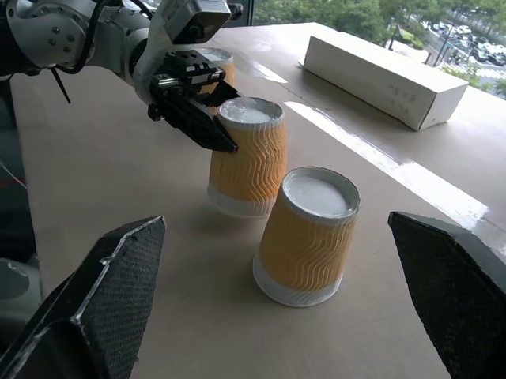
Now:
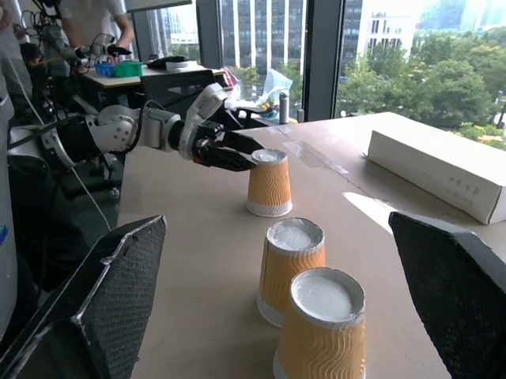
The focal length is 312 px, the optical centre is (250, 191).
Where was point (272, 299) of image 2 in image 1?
[243, 208]
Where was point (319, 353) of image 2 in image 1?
[315, 252]
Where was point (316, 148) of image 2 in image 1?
[249, 56]
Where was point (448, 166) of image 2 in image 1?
[387, 75]
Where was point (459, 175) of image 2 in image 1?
[397, 83]
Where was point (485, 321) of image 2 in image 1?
on the gripper
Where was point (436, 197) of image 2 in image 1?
[372, 106]
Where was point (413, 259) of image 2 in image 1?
on the gripper
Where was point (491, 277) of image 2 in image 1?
on the gripper
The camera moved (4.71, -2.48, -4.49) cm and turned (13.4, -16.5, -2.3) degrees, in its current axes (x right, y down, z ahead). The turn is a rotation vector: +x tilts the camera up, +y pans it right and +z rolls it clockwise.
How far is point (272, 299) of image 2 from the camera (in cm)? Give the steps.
In image 1: (243, 208)
Lens distortion: small
Corrected for the turn = (243, 208) rotated by (-13.4, 16.5, 2.3) degrees = (335, 288)
Shift in x = 335 − 272 = 63 px
Pixels from centre = 335 − 250 = 85 px
Depth = (focal length × move right − pixels from centre × move ahead) / shift = (312 × 4.71 − 85 × (-4.49)) / 63 = (1469.52 − (-381.65)) / 63 = 1851.17 / 63 = 29.4 cm
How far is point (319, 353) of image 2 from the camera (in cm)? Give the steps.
In image 1: (315, 252)
Lens distortion: small
Corrected for the turn = (315, 252) rotated by (-13.4, 16.5, 2.3) degrees = (424, 351)
Shift in x = 424 − 319 = 105 px
Pixels from centre = 424 − 250 = 174 px
Depth = (focal length × move right − pixels from centre × move ahead) / shift = (312 × 4.71 − 174 × (-4.49)) / 105 = (1469.52 − (-781.26)) / 105 = 2250.78 / 105 = 21.4 cm
